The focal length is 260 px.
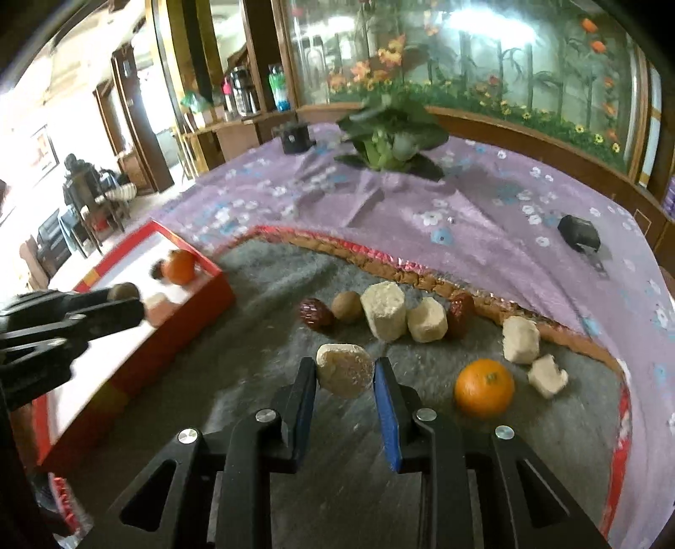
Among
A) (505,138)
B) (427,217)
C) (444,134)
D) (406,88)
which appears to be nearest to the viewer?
(427,217)

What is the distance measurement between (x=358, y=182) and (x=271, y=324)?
0.24 meters

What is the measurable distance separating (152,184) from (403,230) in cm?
397.0

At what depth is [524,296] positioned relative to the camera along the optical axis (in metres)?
0.17

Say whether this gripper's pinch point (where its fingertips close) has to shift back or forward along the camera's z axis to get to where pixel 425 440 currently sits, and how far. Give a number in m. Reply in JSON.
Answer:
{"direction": "back", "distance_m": 0.058}

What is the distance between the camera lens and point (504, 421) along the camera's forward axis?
0.381ft

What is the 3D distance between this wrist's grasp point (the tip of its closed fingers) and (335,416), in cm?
2.8

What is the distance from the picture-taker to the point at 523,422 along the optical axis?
0.11 metres

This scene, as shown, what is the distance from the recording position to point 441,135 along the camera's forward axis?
0.27 meters

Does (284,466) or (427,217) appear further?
(427,217)

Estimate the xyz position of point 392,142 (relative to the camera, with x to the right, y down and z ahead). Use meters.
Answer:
(0.067, -0.200, 0.281)

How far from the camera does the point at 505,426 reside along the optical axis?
6.7 cm

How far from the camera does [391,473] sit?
11.0 cm

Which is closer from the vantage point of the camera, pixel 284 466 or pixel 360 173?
pixel 284 466

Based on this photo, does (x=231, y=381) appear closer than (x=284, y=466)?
No

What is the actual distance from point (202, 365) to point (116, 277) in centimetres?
24.7

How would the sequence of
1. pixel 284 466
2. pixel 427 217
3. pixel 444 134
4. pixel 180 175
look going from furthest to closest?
1. pixel 180 175
2. pixel 444 134
3. pixel 427 217
4. pixel 284 466

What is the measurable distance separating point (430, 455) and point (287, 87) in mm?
1597

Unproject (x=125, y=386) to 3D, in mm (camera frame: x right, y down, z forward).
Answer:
(-156, 62, 133)

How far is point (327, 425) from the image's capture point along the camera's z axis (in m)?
0.13

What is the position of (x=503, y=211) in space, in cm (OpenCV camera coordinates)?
(19.6, -10.7, 25.5)

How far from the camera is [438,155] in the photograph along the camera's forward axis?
1.249 feet

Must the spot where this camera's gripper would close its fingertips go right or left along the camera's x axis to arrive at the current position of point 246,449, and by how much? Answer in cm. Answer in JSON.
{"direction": "left", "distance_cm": 2.7}

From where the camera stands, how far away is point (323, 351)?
0.11 metres

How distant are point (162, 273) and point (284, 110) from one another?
4.642 ft

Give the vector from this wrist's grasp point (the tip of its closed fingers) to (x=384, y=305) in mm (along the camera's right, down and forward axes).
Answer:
(24, -33, 18)

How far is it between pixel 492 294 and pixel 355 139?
0.28m
